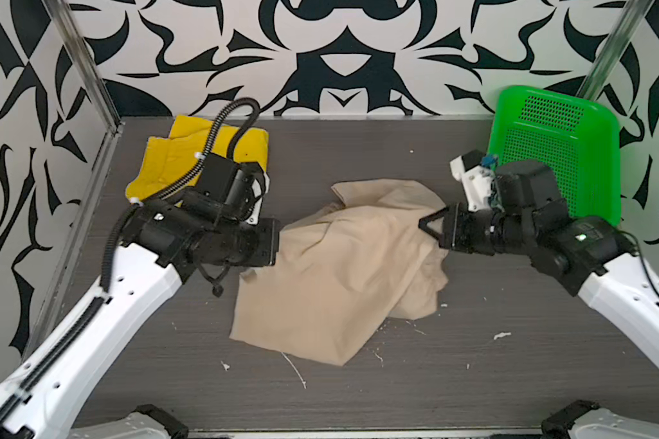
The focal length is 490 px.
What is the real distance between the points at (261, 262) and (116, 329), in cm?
23.6
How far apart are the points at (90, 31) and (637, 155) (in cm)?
122.7
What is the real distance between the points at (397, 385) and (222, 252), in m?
0.45
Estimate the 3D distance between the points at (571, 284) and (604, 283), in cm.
4.2
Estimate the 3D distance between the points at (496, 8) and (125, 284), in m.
0.95
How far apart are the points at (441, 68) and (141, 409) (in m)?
0.94
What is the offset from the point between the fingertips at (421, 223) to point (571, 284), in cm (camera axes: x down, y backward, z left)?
4.0, 23.0, -11.9
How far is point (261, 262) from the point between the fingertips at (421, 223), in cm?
26.4
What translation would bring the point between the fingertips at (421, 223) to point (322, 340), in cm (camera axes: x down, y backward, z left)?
21.6, -9.0, 15.6
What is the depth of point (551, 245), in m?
0.55
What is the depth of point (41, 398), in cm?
40.0
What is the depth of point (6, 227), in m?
0.88
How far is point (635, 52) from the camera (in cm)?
106.7
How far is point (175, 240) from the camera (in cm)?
49.2
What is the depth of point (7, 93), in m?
0.88
